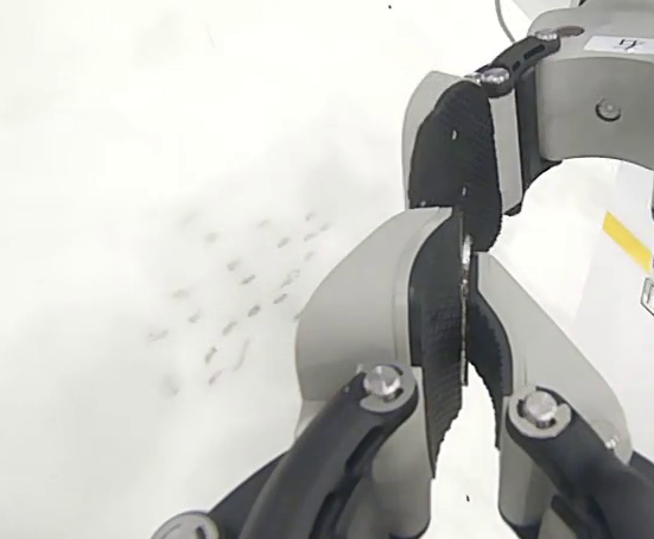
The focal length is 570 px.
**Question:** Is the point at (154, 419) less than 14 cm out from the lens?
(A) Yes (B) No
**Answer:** (B) No

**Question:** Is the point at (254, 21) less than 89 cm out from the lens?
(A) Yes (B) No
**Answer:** (A) Yes

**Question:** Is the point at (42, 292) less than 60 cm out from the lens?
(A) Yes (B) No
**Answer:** (A) Yes

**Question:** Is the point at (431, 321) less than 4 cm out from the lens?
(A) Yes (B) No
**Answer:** (B) No

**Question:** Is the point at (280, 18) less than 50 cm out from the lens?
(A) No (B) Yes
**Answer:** (B) Yes

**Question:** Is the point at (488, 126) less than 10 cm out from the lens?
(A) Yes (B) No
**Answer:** (B) No

